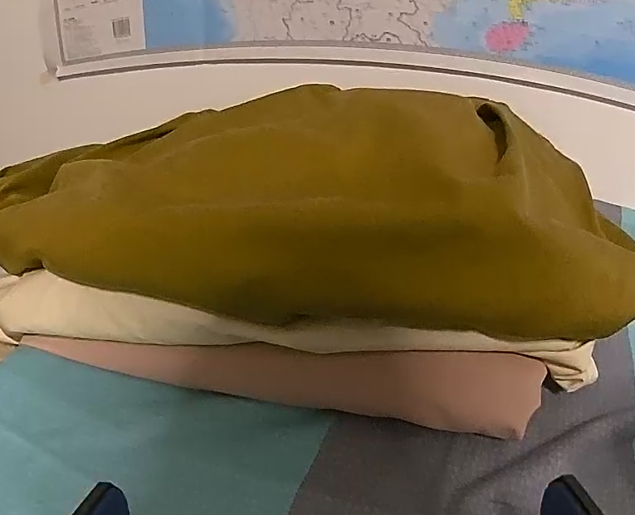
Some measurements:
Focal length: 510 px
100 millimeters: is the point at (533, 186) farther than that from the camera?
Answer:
yes
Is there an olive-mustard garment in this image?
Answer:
yes
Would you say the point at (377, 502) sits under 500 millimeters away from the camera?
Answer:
yes
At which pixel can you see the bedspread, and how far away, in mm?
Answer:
(182, 475), 217 millimeters
